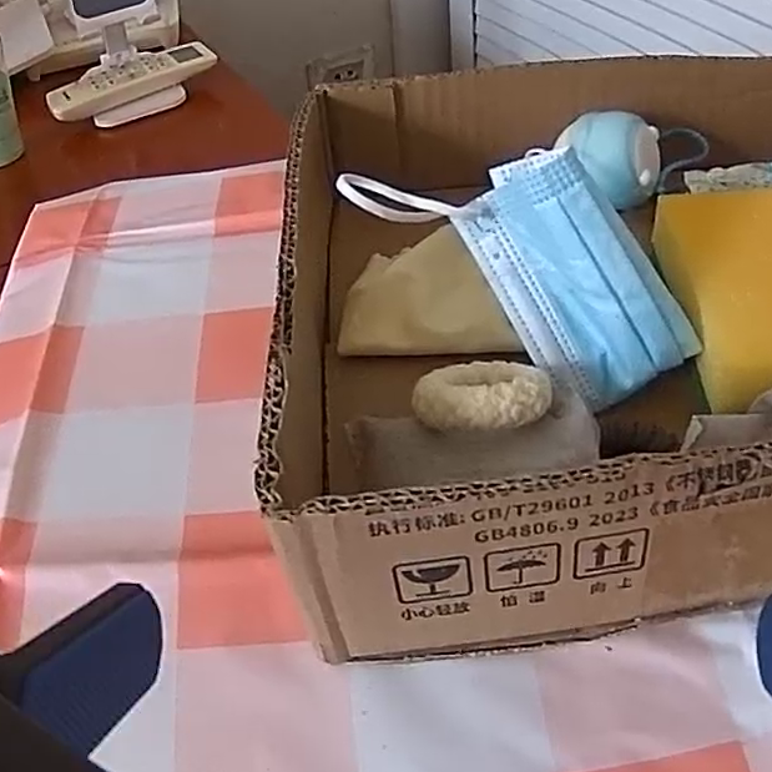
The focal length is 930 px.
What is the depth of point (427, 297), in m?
0.338
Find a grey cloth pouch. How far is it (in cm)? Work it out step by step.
Position in the image: (472, 442)
Edge pixels: (355, 458), (596, 425)
Size in pixels = sqrt((596 - 355)^2 + (458 - 425)^2) = 243 px
True size: about 7.7 cm
Depth = focal length * true size / size in pixels = 930 * 7.7 / 243 = 29.5 cm
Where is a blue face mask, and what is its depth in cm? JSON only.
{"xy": [584, 286], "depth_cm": 29.5}
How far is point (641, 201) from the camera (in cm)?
39.6
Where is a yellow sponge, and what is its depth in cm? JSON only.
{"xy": [771, 286], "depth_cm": 31.2}
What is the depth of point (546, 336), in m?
0.305
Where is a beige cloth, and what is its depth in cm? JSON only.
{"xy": [422, 304], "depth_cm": 33.5}
